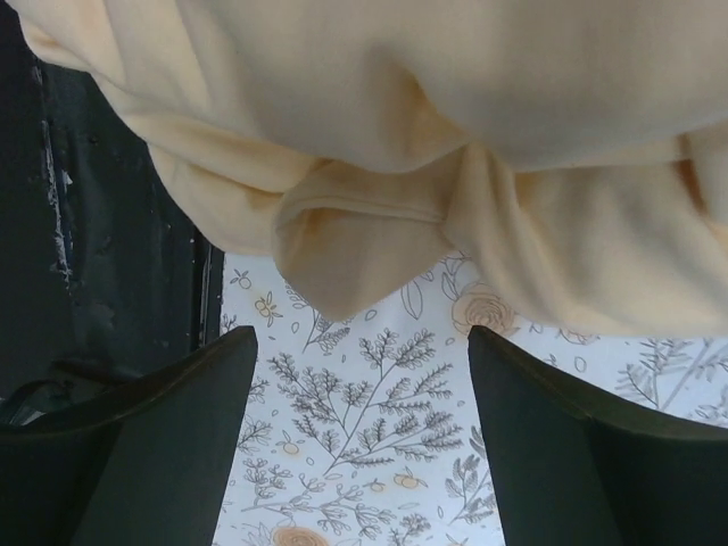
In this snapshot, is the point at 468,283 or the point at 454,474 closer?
the point at 468,283

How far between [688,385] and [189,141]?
21.9 centimetres

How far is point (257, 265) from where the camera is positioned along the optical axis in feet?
0.637

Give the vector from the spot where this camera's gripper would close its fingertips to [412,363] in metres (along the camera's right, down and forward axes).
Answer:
(0.023, 0.020, 0.057)

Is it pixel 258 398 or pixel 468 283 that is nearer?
pixel 468 283

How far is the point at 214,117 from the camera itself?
103mm

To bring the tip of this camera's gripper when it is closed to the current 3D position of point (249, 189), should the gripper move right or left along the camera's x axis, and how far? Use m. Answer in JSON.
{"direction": "left", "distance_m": 0.039}

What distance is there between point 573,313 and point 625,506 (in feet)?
0.284

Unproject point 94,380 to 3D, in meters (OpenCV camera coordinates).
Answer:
(-0.152, 0.058, 0.249)

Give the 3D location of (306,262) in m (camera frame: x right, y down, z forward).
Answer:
(-0.019, -0.005, 0.148)

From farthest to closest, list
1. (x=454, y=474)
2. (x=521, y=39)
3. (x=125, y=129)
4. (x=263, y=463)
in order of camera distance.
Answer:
(x=263, y=463), (x=454, y=474), (x=125, y=129), (x=521, y=39)

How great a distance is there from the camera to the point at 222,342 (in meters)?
0.123

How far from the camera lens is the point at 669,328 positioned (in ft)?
0.450

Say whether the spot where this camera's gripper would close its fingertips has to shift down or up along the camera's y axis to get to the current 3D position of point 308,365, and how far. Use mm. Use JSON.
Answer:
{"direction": "down", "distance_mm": 24}

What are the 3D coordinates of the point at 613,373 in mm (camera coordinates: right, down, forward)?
(108, 41, 191)

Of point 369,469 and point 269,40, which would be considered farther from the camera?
point 369,469

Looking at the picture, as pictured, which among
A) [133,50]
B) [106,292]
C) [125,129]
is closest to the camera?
[133,50]

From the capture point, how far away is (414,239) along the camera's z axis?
0.465 ft

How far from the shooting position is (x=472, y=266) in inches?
6.98

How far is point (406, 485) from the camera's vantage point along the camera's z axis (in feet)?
0.826

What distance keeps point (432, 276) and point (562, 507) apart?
0.369 feet

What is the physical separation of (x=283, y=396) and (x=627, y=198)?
18.0cm

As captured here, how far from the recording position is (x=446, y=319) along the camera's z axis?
0.192 metres

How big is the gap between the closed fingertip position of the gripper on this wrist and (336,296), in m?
0.016

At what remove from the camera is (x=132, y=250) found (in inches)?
7.94

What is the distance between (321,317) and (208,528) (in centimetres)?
10.6

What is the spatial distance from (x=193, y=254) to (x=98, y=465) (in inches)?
5.67
